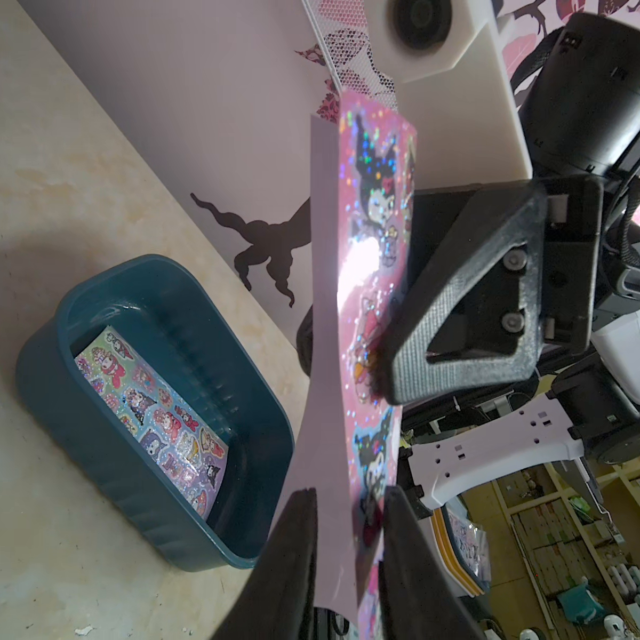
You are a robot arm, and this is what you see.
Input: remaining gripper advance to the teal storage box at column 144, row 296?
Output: 25.0 centimetres ahead.
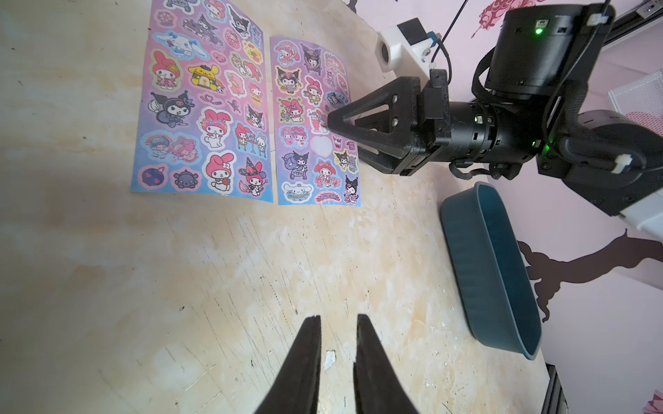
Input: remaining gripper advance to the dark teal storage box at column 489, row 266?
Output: 18.8 centimetres ahead.
